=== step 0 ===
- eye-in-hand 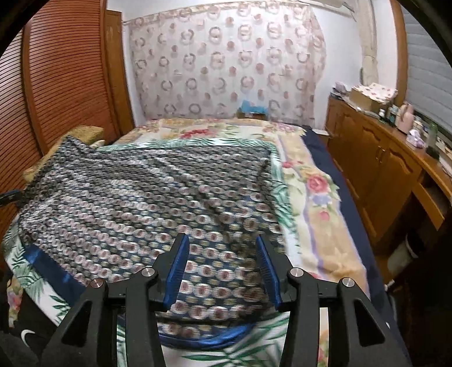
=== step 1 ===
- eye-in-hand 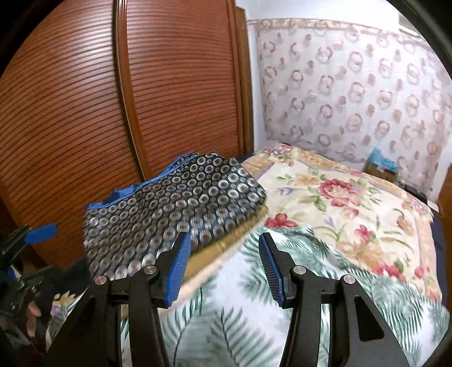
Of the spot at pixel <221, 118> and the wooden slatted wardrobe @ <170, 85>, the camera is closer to the wooden slatted wardrobe @ <170, 85>.
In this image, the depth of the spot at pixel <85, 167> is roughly 56 centimeters.
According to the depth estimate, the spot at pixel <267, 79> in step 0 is 190 centimeters from the camera.
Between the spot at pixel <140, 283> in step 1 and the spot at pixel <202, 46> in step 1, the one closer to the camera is the spot at pixel <140, 283> in step 1.
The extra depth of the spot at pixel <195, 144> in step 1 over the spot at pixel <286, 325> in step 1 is 77 centimeters.
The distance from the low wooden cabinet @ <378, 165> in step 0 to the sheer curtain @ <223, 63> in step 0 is 191 centimeters.
